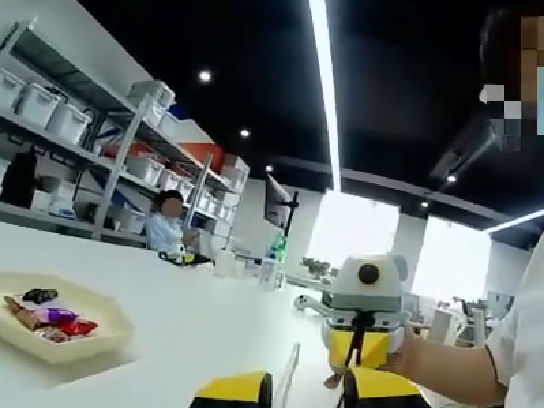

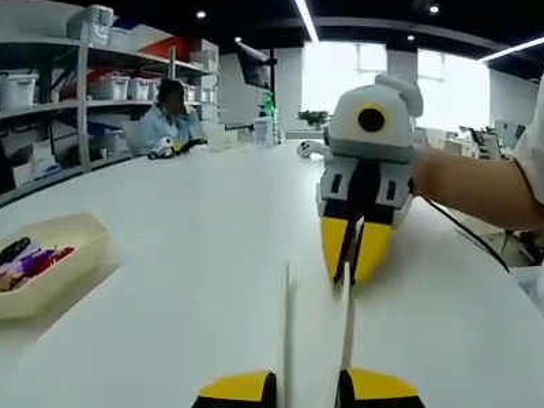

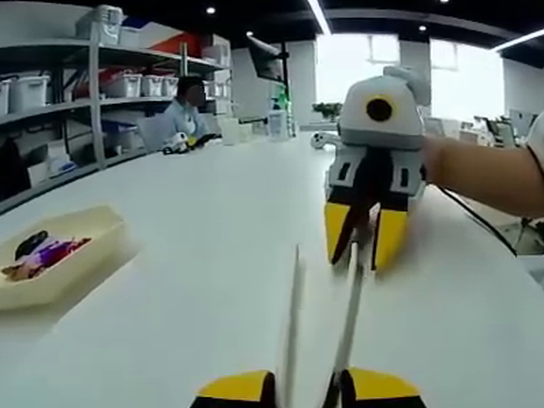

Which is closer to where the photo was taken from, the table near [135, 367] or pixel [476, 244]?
table near [135, 367]
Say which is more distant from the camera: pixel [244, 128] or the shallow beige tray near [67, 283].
pixel [244, 128]
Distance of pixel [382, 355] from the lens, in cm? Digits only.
12
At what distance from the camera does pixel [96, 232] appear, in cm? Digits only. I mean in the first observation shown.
212
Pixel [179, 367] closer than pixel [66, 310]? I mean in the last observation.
yes
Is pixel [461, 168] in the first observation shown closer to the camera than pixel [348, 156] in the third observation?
no
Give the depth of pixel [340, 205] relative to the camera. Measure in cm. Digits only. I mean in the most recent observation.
22
